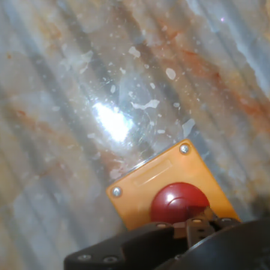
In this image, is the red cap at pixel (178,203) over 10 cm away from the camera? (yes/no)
Yes
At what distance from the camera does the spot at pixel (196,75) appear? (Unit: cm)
Around 31.5 cm
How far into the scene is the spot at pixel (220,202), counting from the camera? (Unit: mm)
Around 242 mm
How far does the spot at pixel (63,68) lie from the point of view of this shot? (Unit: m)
Around 0.313 m
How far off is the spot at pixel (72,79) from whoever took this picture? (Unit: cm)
Around 31.2 cm
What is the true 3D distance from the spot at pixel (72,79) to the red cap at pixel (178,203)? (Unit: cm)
Around 16.4 cm
